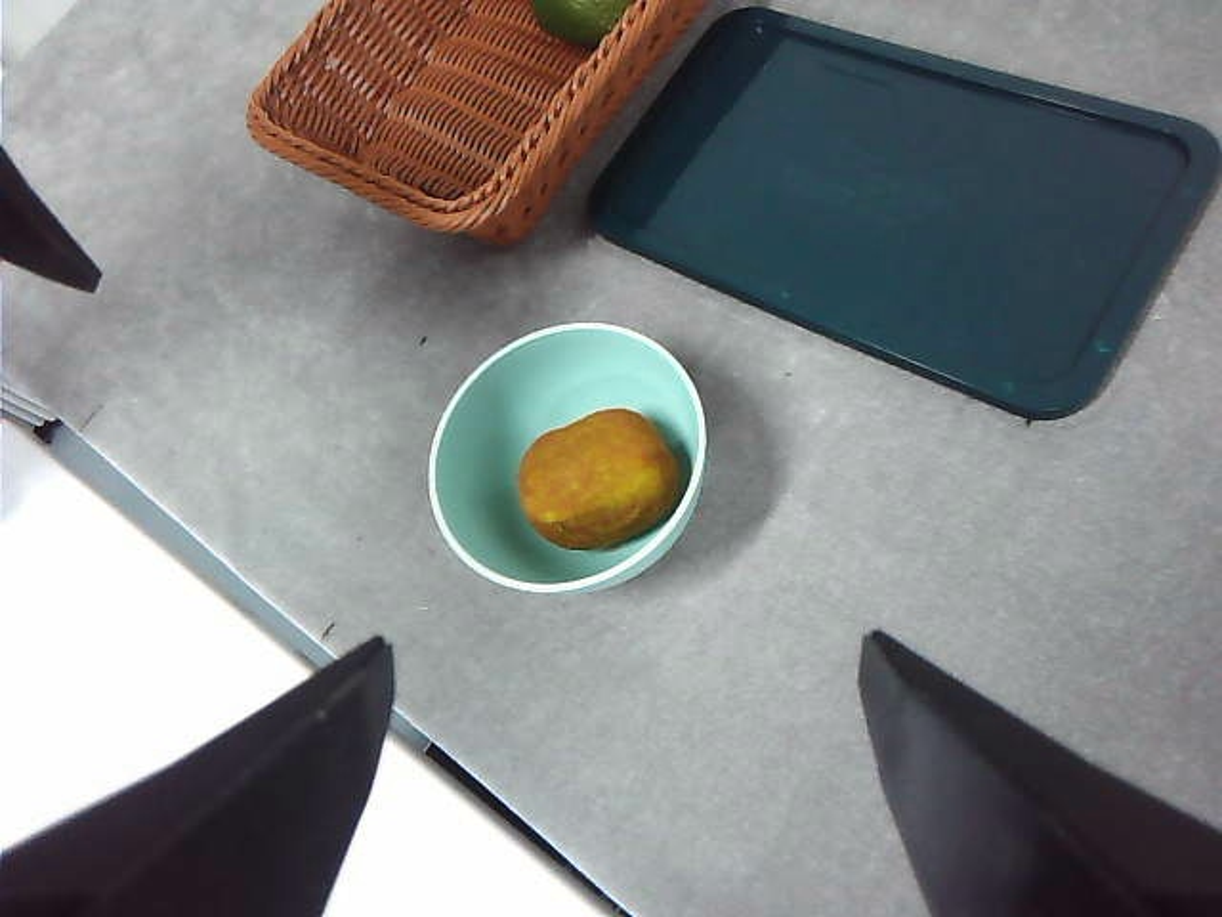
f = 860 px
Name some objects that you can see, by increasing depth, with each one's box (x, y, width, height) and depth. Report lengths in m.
- brown potato: [517, 409, 163, 139], 0.356 m
- mint green bowl: [430, 323, 276, 269], 0.395 m
- dark green tray: [592, 8, 626, 410], 0.396 m
- brown wicker basket: [248, 0, 457, 243], 0.517 m

